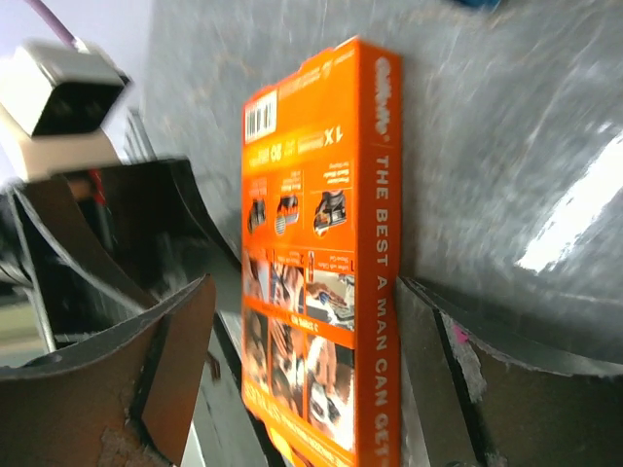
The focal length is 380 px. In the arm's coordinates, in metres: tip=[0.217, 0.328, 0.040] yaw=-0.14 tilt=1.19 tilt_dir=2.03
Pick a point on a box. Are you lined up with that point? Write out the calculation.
Box: at (321, 130)
Going straight down, the gripper lands at: (322, 285)
Offset right in the picture ≈ 0.002 m
Offset up in the picture ≈ 0.062 m
Picture right, in the arm's axes = (cos(yaw), sin(yaw)) = (cos(-0.14), sin(-0.14)) = (0.990, -0.140)
Picture up, in the arm's axes = (-sin(yaw), cos(yaw)) = (0.140, 0.990)
Move = offset right * picture right + offset up * picture up = 0.002 * (0.990, -0.140) + 0.062 * (0.140, 0.990) = (0.011, 0.061) m
Goal = tip + move = (0.217, 0.328) + (0.011, 0.061) = (0.228, 0.389) m
Distance to move = sqrt(0.011^2 + 0.061^2) = 0.062 m
Lined up (within 0.02 m)? 0.062 >= 0.02, so no
